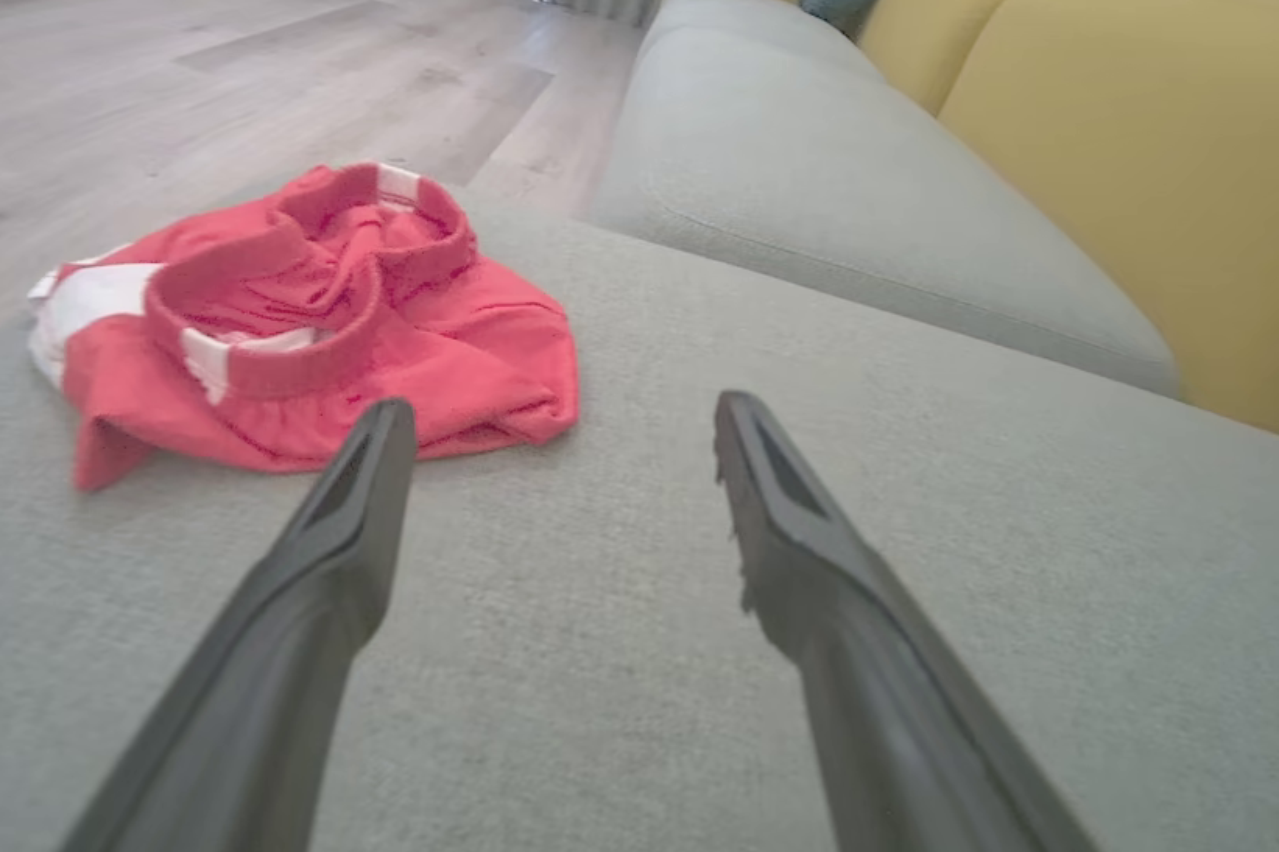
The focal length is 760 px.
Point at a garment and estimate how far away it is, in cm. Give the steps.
Position in the image: (317, 301)
Opposite edges: (30, 344), (548, 297)
Size in the image = √((548 − 30)² + (344 − 297)²) = 520 px
Physical size ≈ 20.0 cm
Depth = focal length × physical size ÷ size in the image = 760 × 20.0 ÷ 520 = 29.2 cm
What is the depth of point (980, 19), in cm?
153.8
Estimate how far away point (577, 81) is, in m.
2.424
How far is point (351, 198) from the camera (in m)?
0.353
